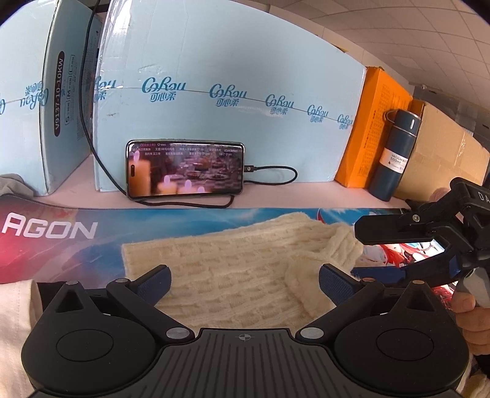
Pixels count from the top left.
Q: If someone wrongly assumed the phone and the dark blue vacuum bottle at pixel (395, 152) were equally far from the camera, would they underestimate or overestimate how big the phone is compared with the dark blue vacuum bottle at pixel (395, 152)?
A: Overestimate.
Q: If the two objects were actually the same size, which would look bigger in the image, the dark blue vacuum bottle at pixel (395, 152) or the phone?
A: The phone.
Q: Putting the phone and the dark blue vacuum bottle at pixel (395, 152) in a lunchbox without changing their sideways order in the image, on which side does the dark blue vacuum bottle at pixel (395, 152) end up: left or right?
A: Right.
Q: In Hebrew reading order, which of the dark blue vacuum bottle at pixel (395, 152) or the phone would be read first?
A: The dark blue vacuum bottle.
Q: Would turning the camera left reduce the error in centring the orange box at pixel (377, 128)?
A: No.
